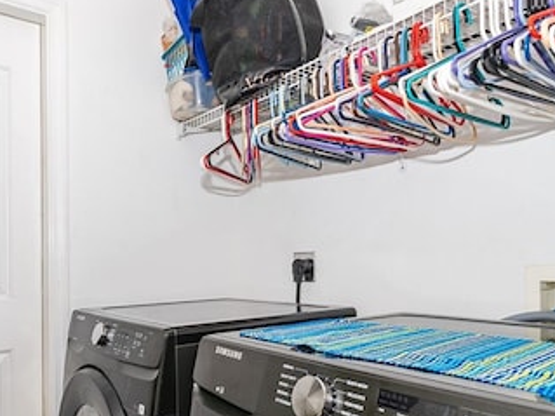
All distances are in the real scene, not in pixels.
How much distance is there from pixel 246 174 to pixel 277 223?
250mm

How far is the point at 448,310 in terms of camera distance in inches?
60.2

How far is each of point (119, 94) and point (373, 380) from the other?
5.49 ft

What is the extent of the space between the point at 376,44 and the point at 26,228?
131cm

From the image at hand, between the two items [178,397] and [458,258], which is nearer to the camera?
[178,397]

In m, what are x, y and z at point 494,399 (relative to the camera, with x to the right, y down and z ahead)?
(0.23, 0.21, 0.58)

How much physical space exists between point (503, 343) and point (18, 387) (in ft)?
5.19

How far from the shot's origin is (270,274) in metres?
2.13

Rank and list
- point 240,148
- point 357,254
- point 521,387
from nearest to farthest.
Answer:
1. point 521,387
2. point 357,254
3. point 240,148

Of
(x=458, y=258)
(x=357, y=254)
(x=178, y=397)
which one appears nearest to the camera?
(x=178, y=397)

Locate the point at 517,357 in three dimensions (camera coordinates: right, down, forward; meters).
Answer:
(0.36, 0.23, 0.83)

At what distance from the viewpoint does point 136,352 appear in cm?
124

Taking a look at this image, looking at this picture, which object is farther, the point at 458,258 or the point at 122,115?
the point at 122,115

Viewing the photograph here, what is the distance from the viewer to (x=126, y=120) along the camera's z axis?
2.05m

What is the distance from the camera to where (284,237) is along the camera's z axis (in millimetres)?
2094

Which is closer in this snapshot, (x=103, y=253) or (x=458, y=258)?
(x=458, y=258)

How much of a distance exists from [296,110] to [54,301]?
1.08m

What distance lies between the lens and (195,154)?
2.26 metres

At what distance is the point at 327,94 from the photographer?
1.46 meters

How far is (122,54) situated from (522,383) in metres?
1.86

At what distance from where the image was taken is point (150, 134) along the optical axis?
2119mm

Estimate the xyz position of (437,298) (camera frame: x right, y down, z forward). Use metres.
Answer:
(0.46, 0.27, 1.56)

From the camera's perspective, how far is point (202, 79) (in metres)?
1.90
